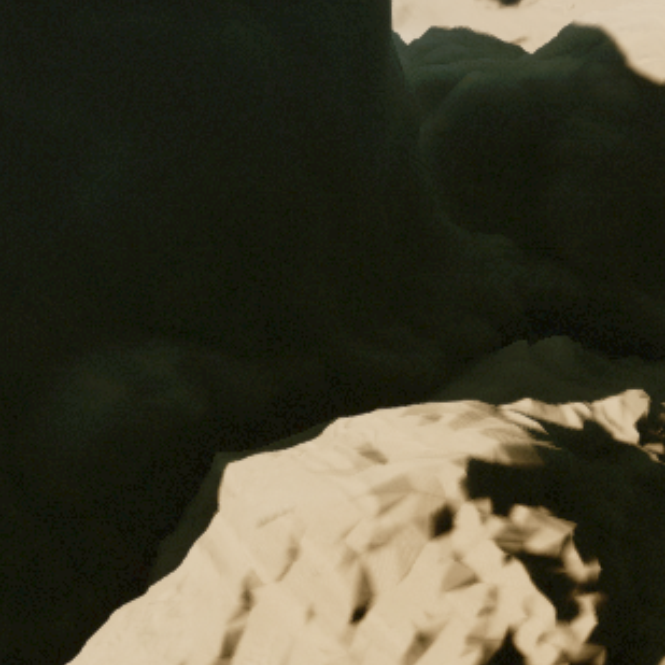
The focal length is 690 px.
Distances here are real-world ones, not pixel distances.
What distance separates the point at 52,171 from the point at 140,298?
4838 millimetres

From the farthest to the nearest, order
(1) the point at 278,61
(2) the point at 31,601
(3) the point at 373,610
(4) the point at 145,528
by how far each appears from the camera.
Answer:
(1) the point at 278,61, (4) the point at 145,528, (2) the point at 31,601, (3) the point at 373,610

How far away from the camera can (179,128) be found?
824 inches

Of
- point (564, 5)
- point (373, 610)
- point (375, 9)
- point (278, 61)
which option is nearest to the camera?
point (373, 610)

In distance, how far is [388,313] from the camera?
79.6 feet

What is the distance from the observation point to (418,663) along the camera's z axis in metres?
9.62

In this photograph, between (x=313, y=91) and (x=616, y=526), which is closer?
(x=616, y=526)

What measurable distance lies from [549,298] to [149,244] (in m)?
15.6

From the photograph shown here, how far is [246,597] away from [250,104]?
48.6ft

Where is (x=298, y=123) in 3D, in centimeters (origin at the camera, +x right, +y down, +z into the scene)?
(-80, -618, 2179)

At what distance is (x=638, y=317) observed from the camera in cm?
2732

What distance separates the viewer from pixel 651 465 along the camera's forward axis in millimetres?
15114

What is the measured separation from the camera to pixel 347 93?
2327cm

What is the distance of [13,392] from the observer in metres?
19.5

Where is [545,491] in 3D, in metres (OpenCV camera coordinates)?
(3.83, 2.86, 11.65)

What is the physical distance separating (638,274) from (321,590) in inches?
918

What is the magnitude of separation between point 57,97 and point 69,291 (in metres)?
5.55

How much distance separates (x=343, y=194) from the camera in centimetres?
2310

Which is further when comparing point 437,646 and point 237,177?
point 237,177

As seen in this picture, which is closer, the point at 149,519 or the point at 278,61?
the point at 149,519

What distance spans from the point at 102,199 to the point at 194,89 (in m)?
4.06

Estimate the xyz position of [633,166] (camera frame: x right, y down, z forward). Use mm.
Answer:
(12906, -7075, 28017)

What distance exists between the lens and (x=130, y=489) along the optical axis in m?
18.4
